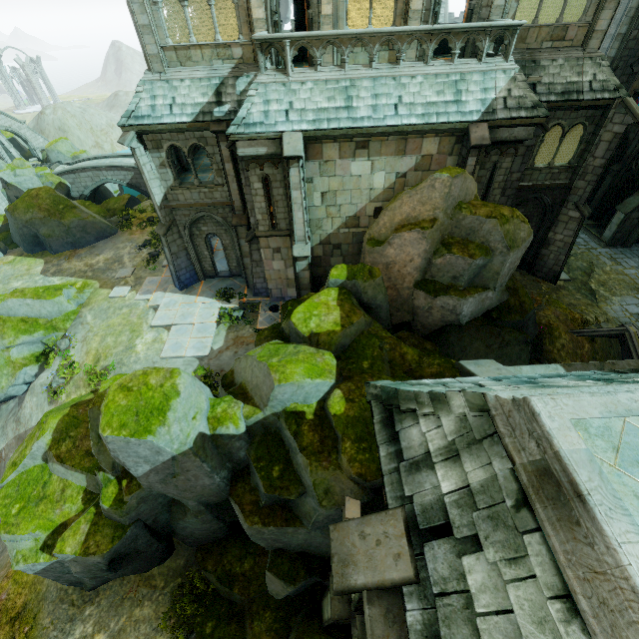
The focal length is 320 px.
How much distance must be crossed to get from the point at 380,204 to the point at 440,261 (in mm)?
4137

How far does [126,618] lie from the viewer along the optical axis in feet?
37.3

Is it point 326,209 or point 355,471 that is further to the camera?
point 326,209

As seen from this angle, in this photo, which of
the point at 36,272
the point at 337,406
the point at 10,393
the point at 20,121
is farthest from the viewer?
the point at 20,121

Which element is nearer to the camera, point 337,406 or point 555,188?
point 337,406

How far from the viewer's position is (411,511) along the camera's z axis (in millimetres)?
3793

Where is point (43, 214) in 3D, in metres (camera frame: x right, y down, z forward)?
(-19.59, -7.47, 22.67)

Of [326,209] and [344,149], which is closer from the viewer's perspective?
[344,149]

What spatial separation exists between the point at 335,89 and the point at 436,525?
44.0 feet

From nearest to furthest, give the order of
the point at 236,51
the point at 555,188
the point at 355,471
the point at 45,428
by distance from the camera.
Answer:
the point at 355,471
the point at 45,428
the point at 236,51
the point at 555,188

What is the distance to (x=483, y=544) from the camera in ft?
10.1

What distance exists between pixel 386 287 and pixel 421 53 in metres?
9.63

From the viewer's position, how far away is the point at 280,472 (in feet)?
28.7

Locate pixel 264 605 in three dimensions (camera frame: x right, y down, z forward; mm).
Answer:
(-1875, 9681, 10812)

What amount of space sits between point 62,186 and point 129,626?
4041 cm

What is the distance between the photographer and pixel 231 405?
370 inches

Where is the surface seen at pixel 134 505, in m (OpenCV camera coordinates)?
(-5.25, 5.28, 9.05)

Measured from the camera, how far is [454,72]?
11.6 m

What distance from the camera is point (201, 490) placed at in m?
9.16

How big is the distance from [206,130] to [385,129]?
766cm

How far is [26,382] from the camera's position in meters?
17.8

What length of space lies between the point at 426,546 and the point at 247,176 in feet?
45.9

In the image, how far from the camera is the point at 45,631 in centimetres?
1113
